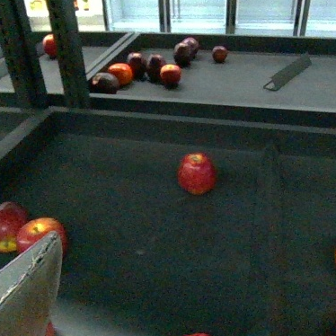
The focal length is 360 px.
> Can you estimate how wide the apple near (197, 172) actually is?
8.1cm.
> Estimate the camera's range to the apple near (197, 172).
73.1cm.
